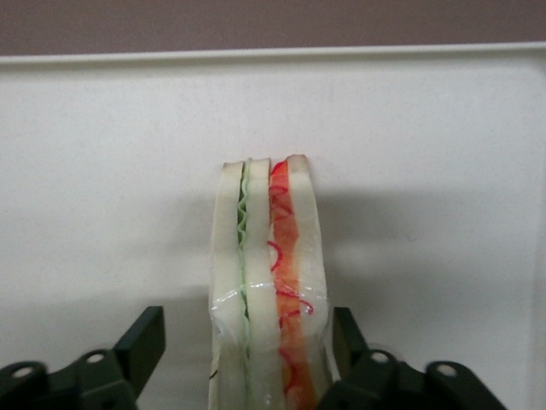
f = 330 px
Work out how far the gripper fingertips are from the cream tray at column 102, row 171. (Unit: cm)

Approx. 11.3 cm.

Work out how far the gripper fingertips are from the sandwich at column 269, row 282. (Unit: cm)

Approx. 3.7 cm.

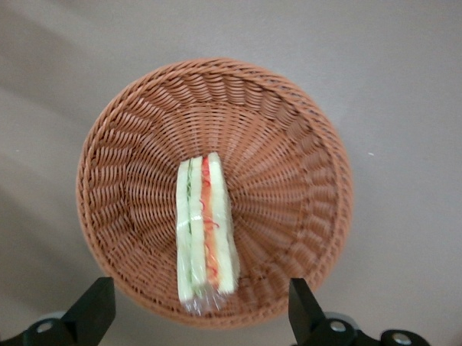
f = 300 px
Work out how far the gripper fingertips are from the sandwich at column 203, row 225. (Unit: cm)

Approx. 11.8 cm.

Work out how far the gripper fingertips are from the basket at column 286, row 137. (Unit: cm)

Approx. 22.3 cm.

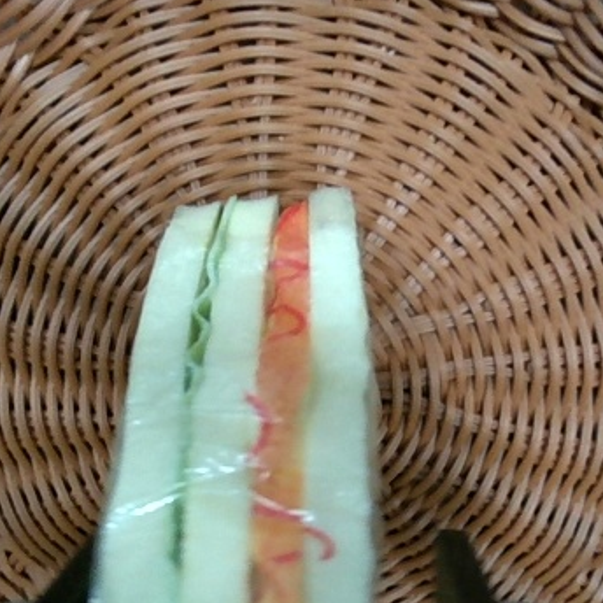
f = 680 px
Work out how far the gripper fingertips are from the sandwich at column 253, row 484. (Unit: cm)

Approx. 5.0 cm.

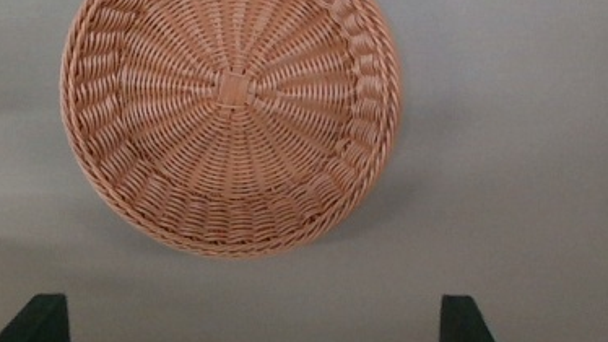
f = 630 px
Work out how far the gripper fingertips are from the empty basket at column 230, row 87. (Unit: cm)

Approx. 43.0 cm.

